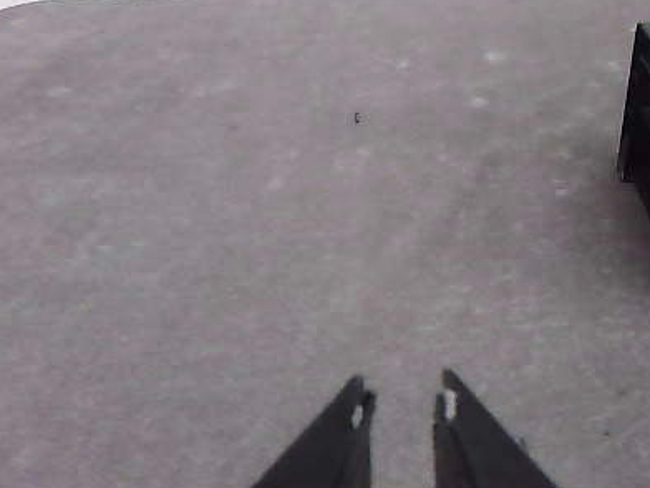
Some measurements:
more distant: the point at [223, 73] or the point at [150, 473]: point at [223, 73]
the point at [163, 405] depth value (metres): 0.29
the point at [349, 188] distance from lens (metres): 0.40
